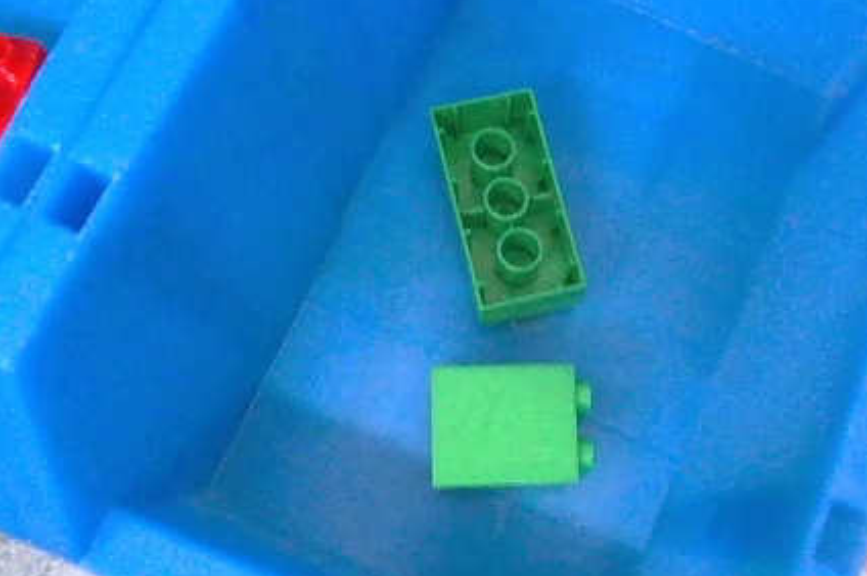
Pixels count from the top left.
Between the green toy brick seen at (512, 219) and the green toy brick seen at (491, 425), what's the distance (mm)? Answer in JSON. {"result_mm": 62}
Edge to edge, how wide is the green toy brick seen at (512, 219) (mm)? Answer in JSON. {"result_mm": 31}
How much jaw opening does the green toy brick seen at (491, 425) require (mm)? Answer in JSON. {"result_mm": 37}
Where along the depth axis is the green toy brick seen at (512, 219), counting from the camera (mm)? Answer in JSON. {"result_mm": 229}
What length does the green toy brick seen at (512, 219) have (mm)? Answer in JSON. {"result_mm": 66}
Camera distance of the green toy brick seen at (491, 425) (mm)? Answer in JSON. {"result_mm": 209}
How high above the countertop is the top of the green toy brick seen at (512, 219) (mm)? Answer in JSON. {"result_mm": 28}
